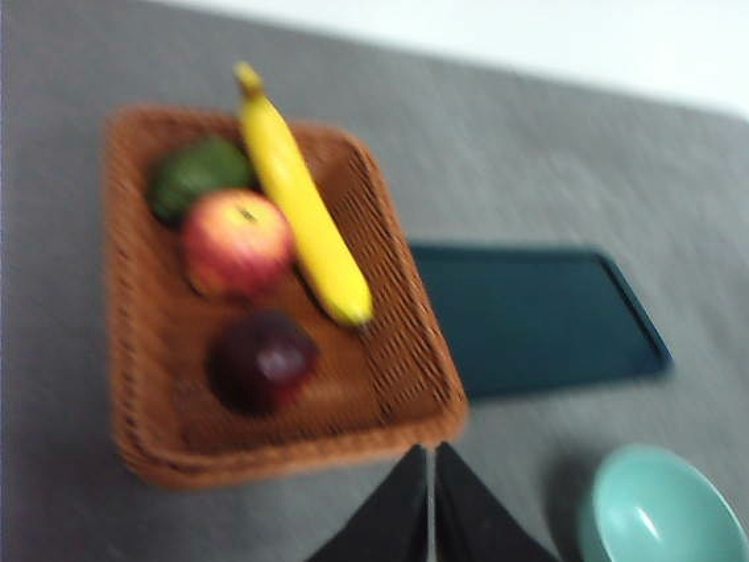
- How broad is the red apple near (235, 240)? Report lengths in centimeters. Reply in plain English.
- To fit around the red apple near (235, 240), the fingers should spread 6.8 centimeters.
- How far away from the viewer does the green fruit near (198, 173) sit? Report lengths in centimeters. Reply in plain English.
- In camera coordinates, the green fruit near (198, 173) has a depth of 41.2 centimeters.
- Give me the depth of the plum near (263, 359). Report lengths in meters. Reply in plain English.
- In camera coordinates, the plum near (263, 359) has a depth of 0.339 meters.
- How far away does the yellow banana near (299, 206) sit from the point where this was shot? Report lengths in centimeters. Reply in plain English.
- Measured from the camera, the yellow banana near (299, 206) is 43.7 centimeters away.
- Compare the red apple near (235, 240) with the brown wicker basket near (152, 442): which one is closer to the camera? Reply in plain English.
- Of the red apple near (235, 240) and the brown wicker basket near (152, 442), nearest the camera position is the brown wicker basket.
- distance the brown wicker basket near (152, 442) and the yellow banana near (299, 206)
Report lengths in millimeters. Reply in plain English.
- The yellow banana near (299, 206) lies at a distance from the brown wicker basket near (152, 442) of about 206 millimeters.
